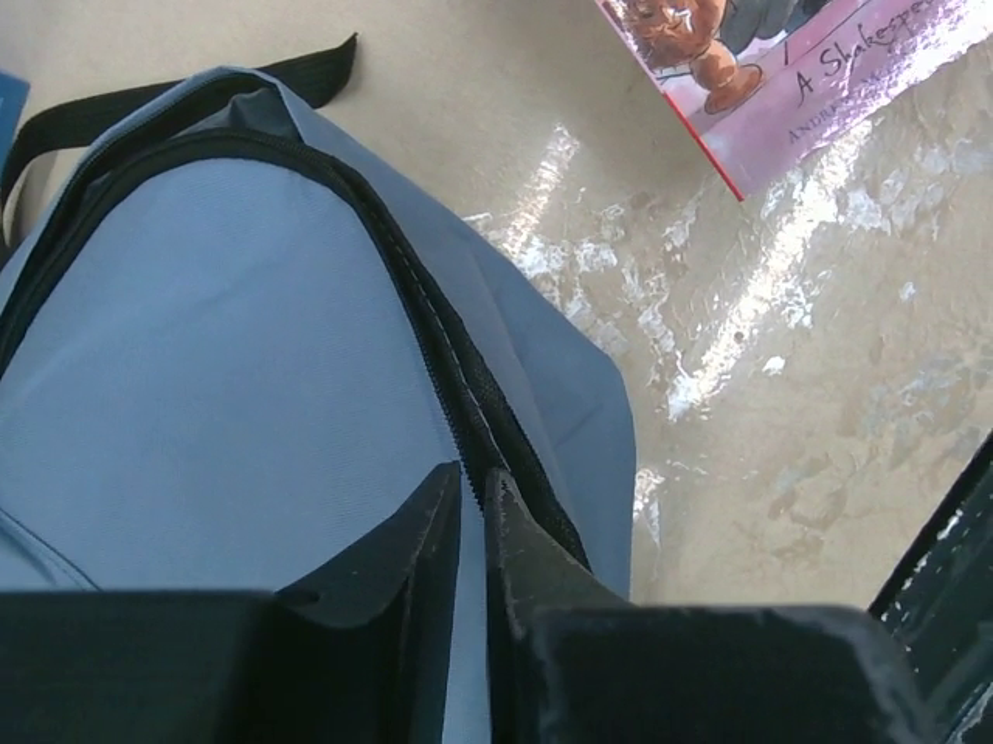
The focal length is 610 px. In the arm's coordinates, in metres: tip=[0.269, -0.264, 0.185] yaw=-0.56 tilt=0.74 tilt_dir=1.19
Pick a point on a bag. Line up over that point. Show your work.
Bag: at (256, 334)
Going straight down, the gripper lands at: (537, 387)
Error right in the image ≈ -0.089 m
Error up in the image ≈ 0.031 m
Image right, in the arm's axes = (cos(yaw), sin(yaw)) = (cos(-0.56), sin(-0.56)) = (0.847, -0.531)
Image up, in the arm's axes = (-sin(yaw), cos(yaw)) = (0.531, 0.847)
Move = error right × image right + error up × image up = -0.089 × (0.847, -0.531) + 0.031 × (0.531, 0.847) = (-0.059, 0.074) m
Target = tip + move = (0.269, -0.264) + (-0.059, 0.074) = (0.210, -0.190) m
Distance to move = √((-0.059)² + 0.074²) = 0.095 m
Lined up before the move (within 0.02 m)? 0.095 ≥ 0.02, so no
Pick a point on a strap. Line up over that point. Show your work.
Strap: at (315, 76)
Going straight down, the gripper lands at: (537, 387)
Error right in the image ≈ -0.114 m
Error up in the image ≈ 0.157 m
Image right, in the arm's axes = (cos(yaw), sin(yaw)) = (cos(-0.56), sin(-0.56)) = (0.847, -0.531)
Image up, in the arm's axes = (-sin(yaw), cos(yaw)) = (0.531, 0.847)
Move = error right × image right + error up × image up = -0.114 × (0.847, -0.531) + 0.157 × (0.531, 0.847) = (-0.013, 0.194) m
Target = tip + move = (0.269, -0.264) + (-0.013, 0.194) = (0.256, -0.070) m
Distance to move = √((-0.013)² + 0.194²) = 0.194 m
Lined up before the move (within 0.02 m)? 0.194 ≥ 0.02, so no
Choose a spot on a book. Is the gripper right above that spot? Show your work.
Book: at (767, 78)
Going straight down, the gripper lands at: (537, 387)
Error right in the image ≈ 0.081 m
Error up in the image ≈ 0.115 m
Image right, in the arm's axes = (cos(yaw), sin(yaw)) = (cos(-0.56), sin(-0.56)) = (0.847, -0.531)
Image up, in the arm's axes = (-sin(yaw), cos(yaw)) = (0.531, 0.847)
Move = error right × image right + error up × image up = 0.081 × (0.847, -0.531) + 0.115 × (0.531, 0.847) = (0.130, 0.054) m
Target = tip + move = (0.269, -0.264) + (0.130, 0.054) = (0.399, -0.210) m
Distance to move = √(0.130² + 0.054²) = 0.141 m
Lined up (within 0.02 m)? 0.141 ≥ 0.02, so no
